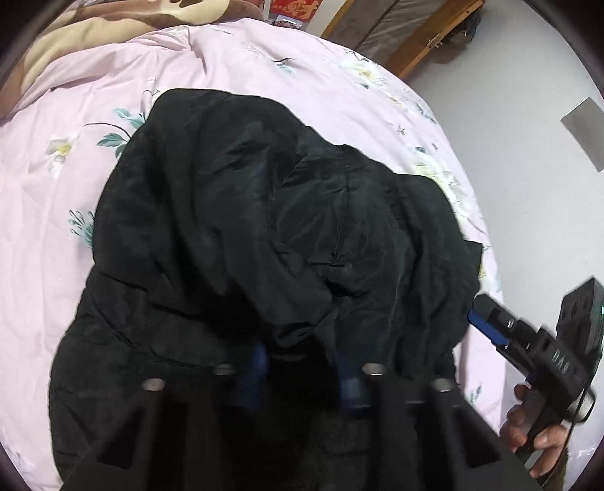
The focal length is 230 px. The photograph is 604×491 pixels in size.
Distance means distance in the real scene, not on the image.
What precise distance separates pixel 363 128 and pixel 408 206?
0.265 m

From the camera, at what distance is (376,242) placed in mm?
180

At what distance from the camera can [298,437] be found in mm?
156

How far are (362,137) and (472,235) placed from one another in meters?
0.302

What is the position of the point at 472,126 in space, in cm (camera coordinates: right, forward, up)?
(118.5, 104.1, 93.9)

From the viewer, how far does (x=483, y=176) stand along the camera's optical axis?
997mm

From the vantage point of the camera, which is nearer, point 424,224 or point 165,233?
point 165,233

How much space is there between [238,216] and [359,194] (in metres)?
0.108

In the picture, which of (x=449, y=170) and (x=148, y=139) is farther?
(x=449, y=170)

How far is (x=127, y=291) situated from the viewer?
0.152 m

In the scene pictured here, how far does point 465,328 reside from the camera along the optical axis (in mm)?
260

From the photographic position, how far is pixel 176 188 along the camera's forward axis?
0.462ft

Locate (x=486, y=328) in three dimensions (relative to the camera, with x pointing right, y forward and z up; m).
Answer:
(0.194, 0.175, -0.067)

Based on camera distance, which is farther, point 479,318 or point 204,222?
point 479,318

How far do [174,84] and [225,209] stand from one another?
32.0 centimetres

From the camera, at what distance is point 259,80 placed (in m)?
0.326

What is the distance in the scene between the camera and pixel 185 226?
0.141 m

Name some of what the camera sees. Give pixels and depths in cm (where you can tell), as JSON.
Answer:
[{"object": "large black padded jacket", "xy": [264, 234], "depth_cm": 14.5}, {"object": "pink floral bed cover", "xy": [56, 227]}]
